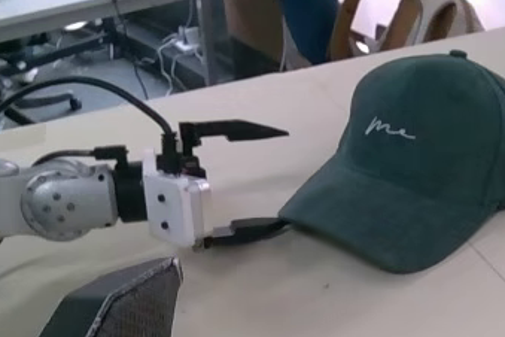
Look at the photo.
object width the cap at pixel column 438, row 148 ... 15.0 centimeters
